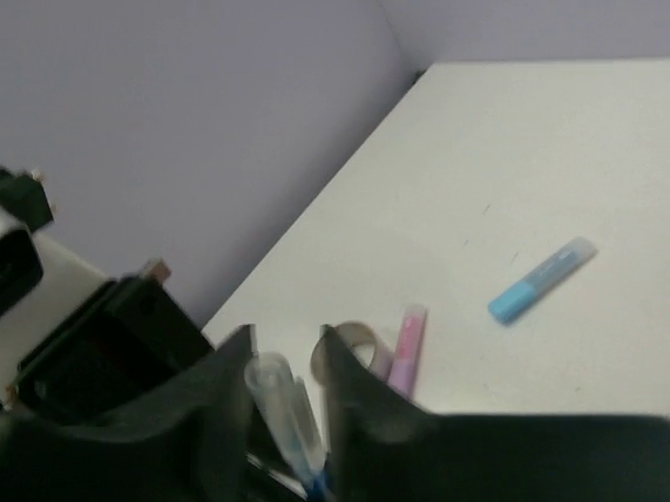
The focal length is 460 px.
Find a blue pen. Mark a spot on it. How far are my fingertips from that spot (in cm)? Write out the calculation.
Where the fingertips would meet: pixel (286, 337), depth ≈ 14.9 cm
Blue pen: pixel (556, 269), depth ≈ 45.4 cm
Forward = object depth - fingertip depth = 45.4 - 14.9 = 30.5 cm
Right of the fingertips ≈ 25.6 cm
Down from the fingertips ≈ -2.8 cm
Distance = √(forward² + right² + down²) = √(30.5² + 25.6² + (-2.8)²) = 39.9 cm
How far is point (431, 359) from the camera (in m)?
0.489
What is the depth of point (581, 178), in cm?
51.1
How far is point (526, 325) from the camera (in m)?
0.451
